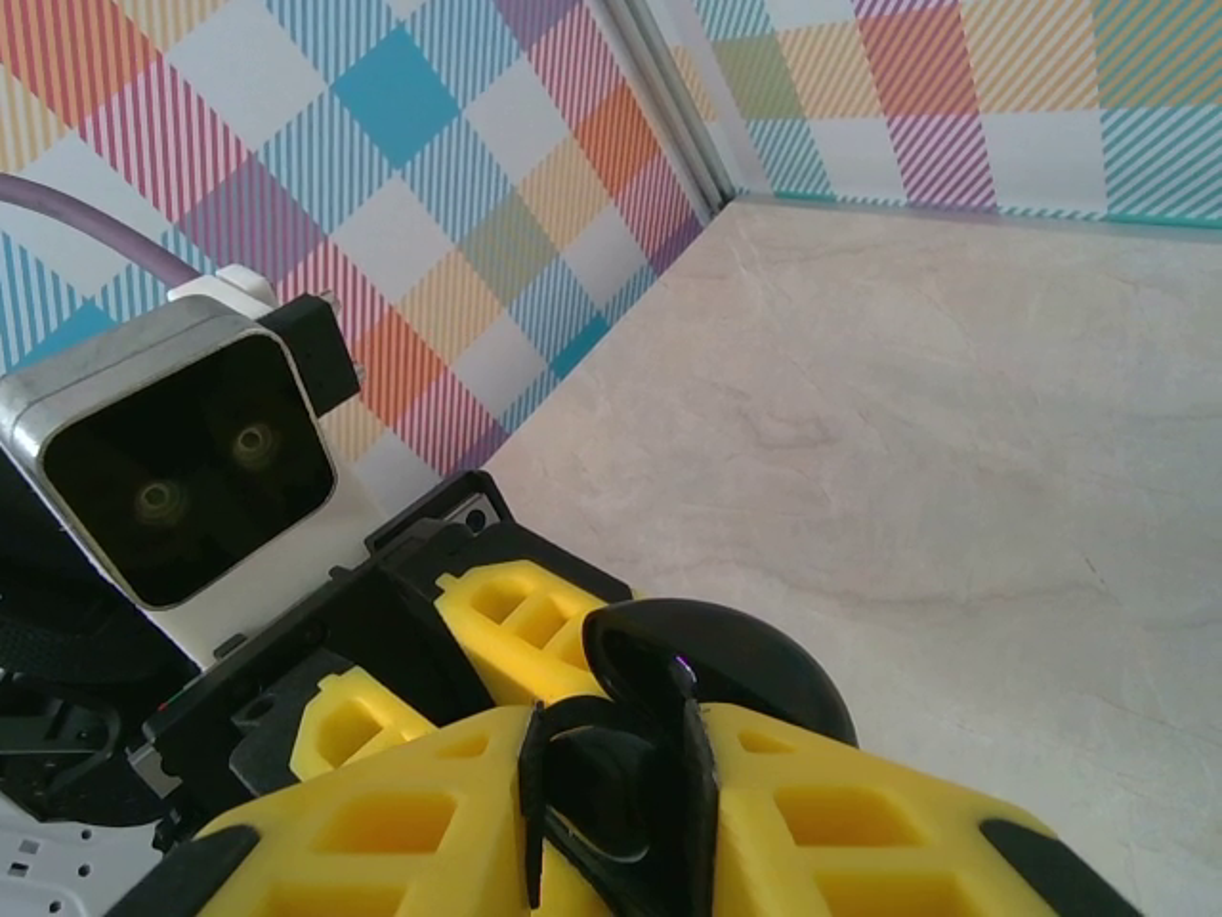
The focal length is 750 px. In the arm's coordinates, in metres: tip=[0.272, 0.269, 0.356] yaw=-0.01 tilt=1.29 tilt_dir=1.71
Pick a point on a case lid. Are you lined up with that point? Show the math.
Case lid: at (747, 669)
Going straight down, the gripper lands at: (614, 744)
Gap right in the image ≈ 0.015 m
Gap up in the image ≈ 0.010 m
Image right, in the arm's axes = (cos(yaw), sin(yaw)) = (cos(-0.01), sin(-0.01)) = (1.000, -0.010)
Image up, in the arm's axes = (-sin(yaw), cos(yaw)) = (0.010, 1.000)
Move = gap right × image right + gap up × image up = 0.015 × (1.000, -0.010) + 0.010 × (0.010, 1.000) = (0.015, 0.010) m
Target = tip + move = (0.272, 0.269) + (0.015, 0.010) = (0.287, 0.279) m
Distance to move = √(0.015² + 0.010²) = 0.018 m
Lined up (within 0.02 m)? 0.018 < 0.02, so yes
